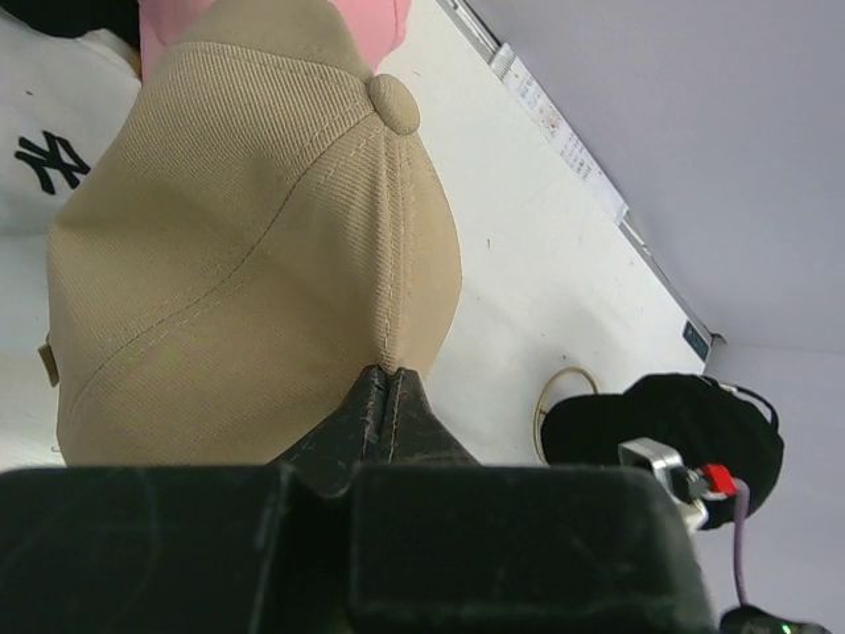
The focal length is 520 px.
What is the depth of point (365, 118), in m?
0.150
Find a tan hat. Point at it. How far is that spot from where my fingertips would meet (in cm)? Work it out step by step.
Where the fingertips would meet: pixel (393, 380), depth: about 14.9 cm
Tan hat: pixel (256, 247), depth: about 16.1 cm
Ahead = object depth - fingertip depth = 16.1 - 14.9 = 1.2 cm
Right of the fingertips: about -4.3 cm
Down from the fingertips: about -4.0 cm
Distance = sqrt(ahead^2 + right^2 + down^2) = sqrt(1.2^2 + (-4.3)^2 + (-4.0)^2) = 6.0 cm
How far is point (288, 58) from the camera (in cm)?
15.4
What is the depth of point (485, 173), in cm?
59.7
